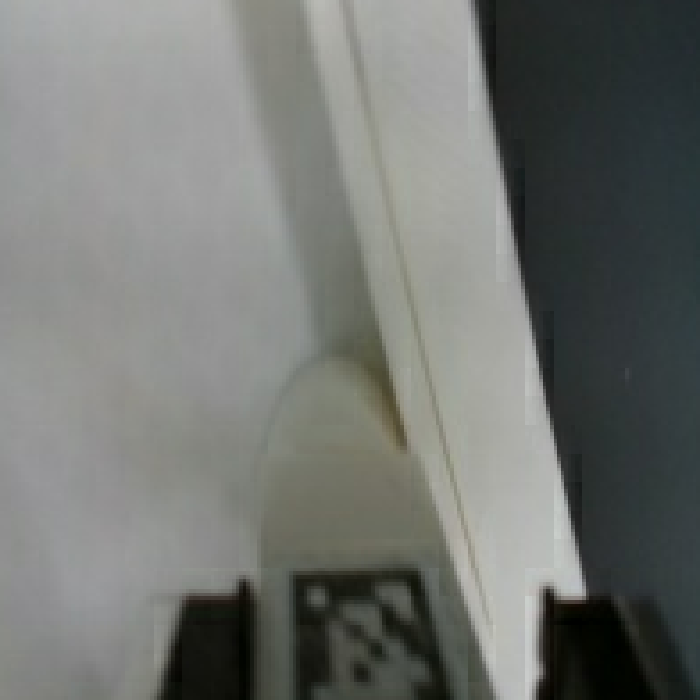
If I'm looking through this camera, how far away is point (16, 62)?
(A) 20.4 cm
(B) 12.1 cm
(C) 7.2 cm
Answer: B
Is point (369, 87) nearer the camera than point (519, 601) is?
(A) Yes
(B) No
Answer: A
What depth would a depth sensor at the camera report for point (116, 116)?
(A) 6.1 cm
(B) 12.4 cm
(C) 3.0 cm
Answer: B
Which one is more distant from the lens: point (269, 366) or point (526, 455)?
(A) point (269, 366)
(B) point (526, 455)
Answer: A
Depth estimate for point (205, 162), please.
(A) 8.9 cm
(B) 12.7 cm
Answer: B
What's the as-the-crow-flies distance from point (116, 116) to point (519, 601)?
(A) 2.6 cm
(B) 10.6 cm
(C) 5.2 cm
(D) 1.3 cm
Answer: B
